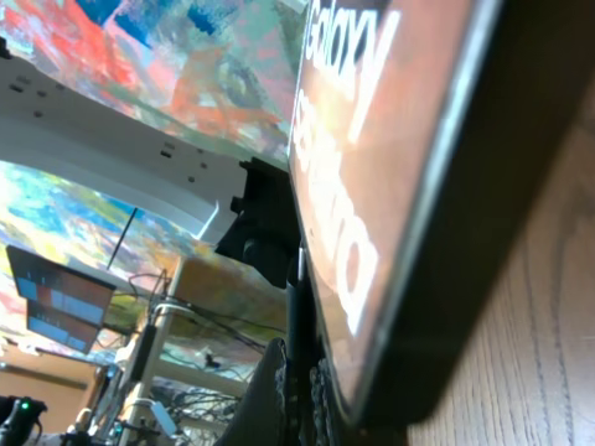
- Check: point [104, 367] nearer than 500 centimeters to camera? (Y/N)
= Y
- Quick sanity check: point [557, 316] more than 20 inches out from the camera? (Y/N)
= N
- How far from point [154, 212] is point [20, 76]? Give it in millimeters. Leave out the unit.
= 127
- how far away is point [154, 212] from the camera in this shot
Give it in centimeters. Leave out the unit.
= 30.6
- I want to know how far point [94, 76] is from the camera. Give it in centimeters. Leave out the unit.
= 92.3
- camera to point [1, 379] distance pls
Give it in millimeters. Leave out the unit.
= 2737
